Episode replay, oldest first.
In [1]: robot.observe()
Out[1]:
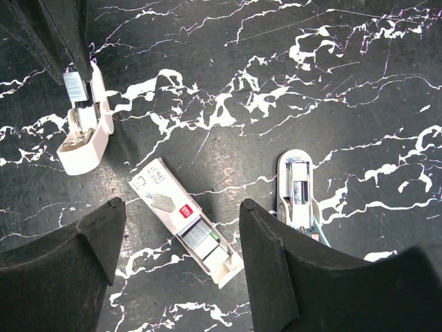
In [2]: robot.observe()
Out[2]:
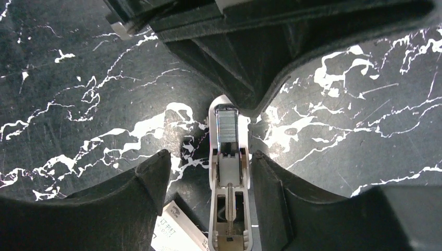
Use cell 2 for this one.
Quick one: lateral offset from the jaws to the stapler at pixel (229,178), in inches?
0.5 inches right.
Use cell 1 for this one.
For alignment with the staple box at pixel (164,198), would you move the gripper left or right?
Left.
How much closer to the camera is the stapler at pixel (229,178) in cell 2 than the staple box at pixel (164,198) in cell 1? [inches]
3.0 inches.
